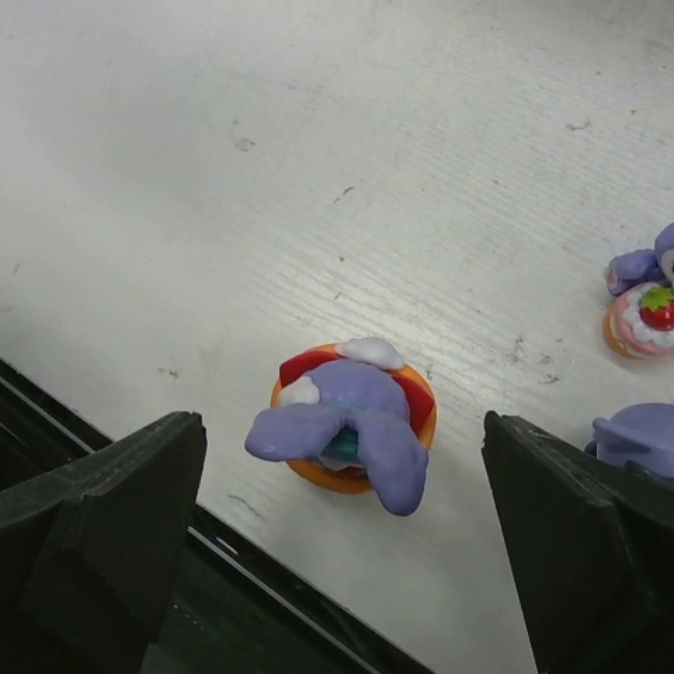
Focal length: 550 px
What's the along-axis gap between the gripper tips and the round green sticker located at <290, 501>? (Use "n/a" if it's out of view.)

n/a

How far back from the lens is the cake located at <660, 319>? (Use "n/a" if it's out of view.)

Roughly 18.4cm from the viewpoint.

